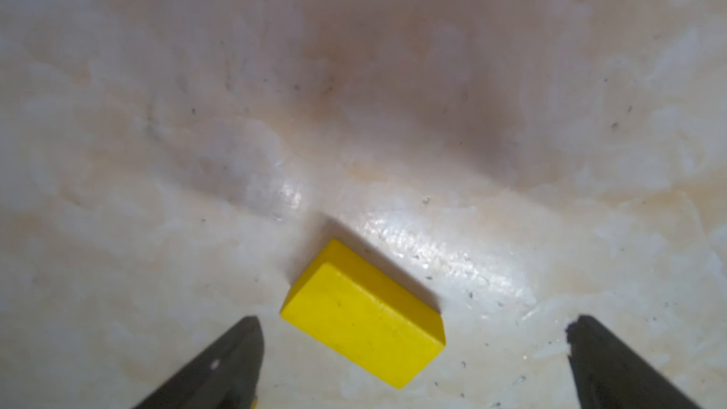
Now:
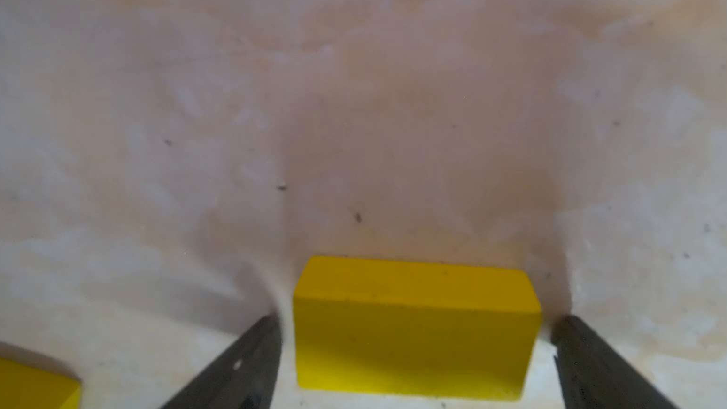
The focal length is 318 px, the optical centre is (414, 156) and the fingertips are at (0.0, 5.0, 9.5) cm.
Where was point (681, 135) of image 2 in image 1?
[655, 256]
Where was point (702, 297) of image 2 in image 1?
[662, 343]
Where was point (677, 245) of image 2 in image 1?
[650, 313]
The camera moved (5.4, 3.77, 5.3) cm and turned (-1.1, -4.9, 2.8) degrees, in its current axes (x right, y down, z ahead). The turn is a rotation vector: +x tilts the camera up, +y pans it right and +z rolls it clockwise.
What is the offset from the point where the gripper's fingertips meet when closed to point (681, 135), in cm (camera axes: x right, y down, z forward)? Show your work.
Same point in image 1: (655, 256)
Lens distortion: small, but non-square pixels can throw off triangulation
Estimated depth ~ 7.7 cm
Right of the camera = (x - centre x) * depth / focal length = (681 - 414) * 7.7 / 318 = 6.5 cm
Down from the camera = (y - centre y) * depth / focal length = (135 - 156) * 7.7 / 318 = -0.5 cm
Offset = (right, down, depth) - fingertips = (6.5, -0.5, 7.7) - (0.0, 5.0, 9.5) = (6.5, -5.5, -1.8) cm
Between the fingers? no
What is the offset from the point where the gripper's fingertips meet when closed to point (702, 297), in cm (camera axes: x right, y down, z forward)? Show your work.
Same point in image 1: (662, 343)
Lens distortion: small, but non-square pixels can throw off triangulation
Estimated depth ~ 9.2 cm
Right of the camera ~ 8.4 cm
Down from the camera ~ 3.8 cm
Offset = (right, down, depth) - fingertips = (8.4, 3.8, 9.2) - (0.0, 5.0, 9.5) = (8.4, -1.2, -0.3) cm
Between the fingers? no
